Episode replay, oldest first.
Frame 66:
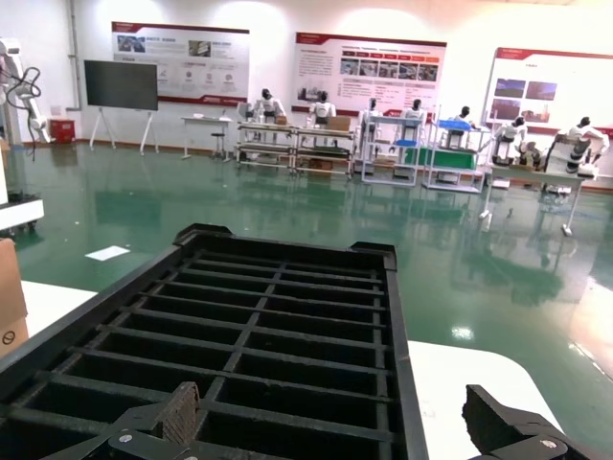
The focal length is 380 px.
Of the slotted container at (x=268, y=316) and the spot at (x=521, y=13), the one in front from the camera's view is the slotted container at (x=268, y=316).
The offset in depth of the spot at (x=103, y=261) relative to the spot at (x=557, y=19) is -10.5 ft.
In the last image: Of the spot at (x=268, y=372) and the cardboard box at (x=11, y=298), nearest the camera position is the spot at (x=268, y=372).
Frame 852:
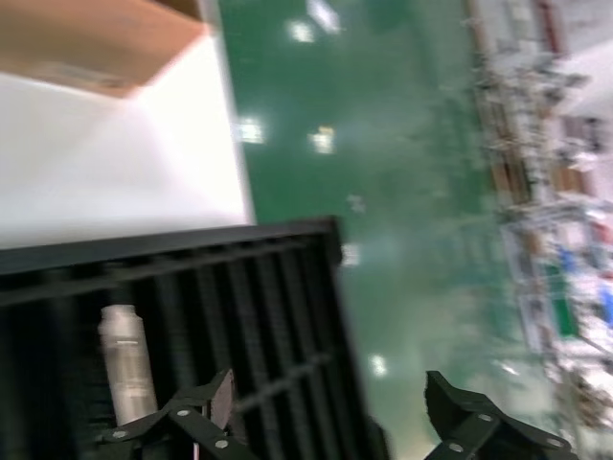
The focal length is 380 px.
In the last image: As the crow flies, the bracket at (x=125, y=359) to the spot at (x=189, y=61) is 1.5 ft.
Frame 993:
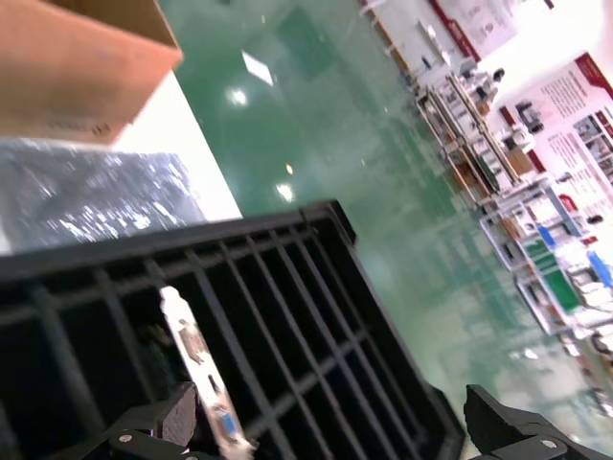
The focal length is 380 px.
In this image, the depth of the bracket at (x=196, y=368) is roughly 0.8 ft.
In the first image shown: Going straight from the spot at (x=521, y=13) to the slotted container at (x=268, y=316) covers 23.6 ft.
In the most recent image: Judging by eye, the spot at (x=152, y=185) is 1.6 ft from the camera.
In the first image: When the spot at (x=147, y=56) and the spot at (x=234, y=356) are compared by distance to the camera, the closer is the spot at (x=234, y=356).
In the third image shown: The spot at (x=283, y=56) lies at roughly 10.1 ft from the camera.
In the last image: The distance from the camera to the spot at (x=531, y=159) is 18.2 ft.
